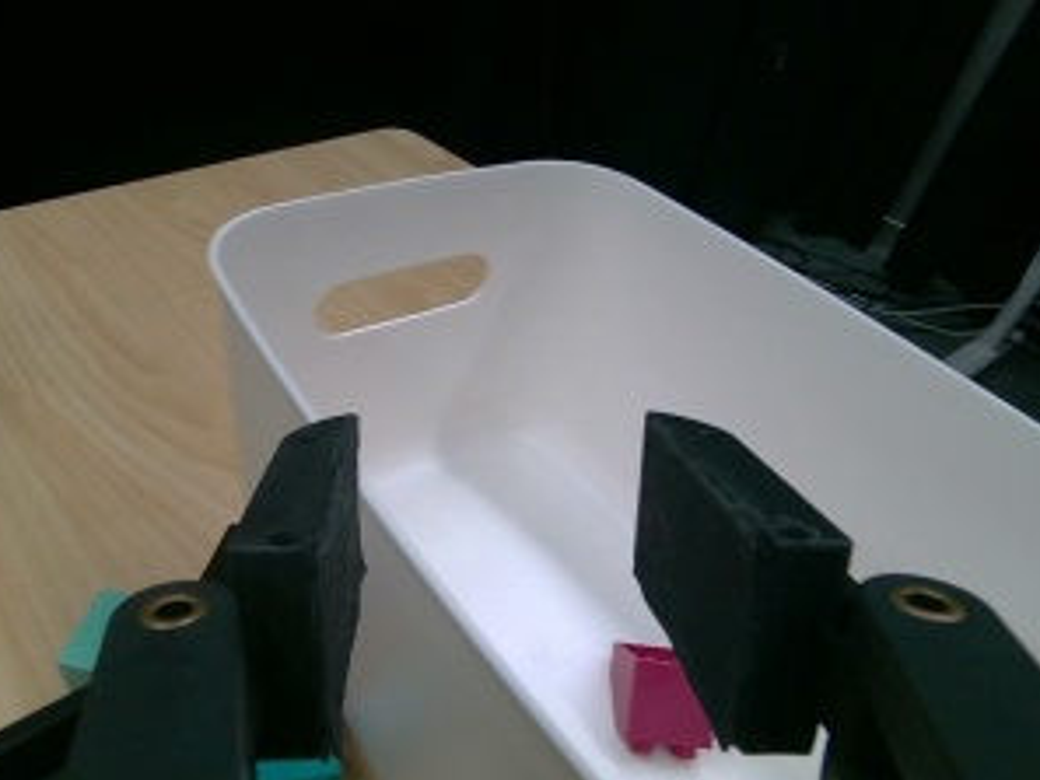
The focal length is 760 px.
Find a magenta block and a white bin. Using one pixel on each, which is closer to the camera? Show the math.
Magenta block: pixel (656, 708), depth ≈ 27.2 cm
White bin: pixel (632, 316), depth ≈ 32.9 cm
Compare the depths: 27.2 < 32.9
Answer: magenta block
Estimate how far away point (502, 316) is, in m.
0.35
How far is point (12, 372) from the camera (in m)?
0.40
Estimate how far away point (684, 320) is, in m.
0.31
